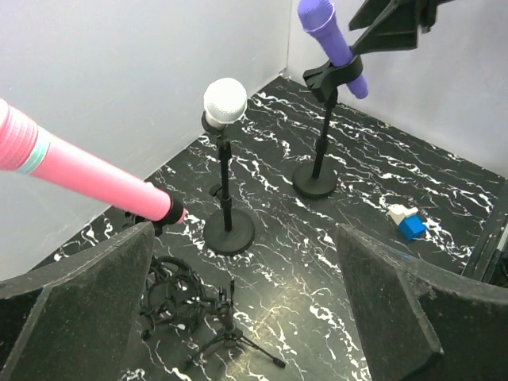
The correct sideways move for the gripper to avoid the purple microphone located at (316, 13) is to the left.
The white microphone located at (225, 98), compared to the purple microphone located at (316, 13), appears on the left side in the image.
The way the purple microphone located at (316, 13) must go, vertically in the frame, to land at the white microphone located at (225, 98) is down.
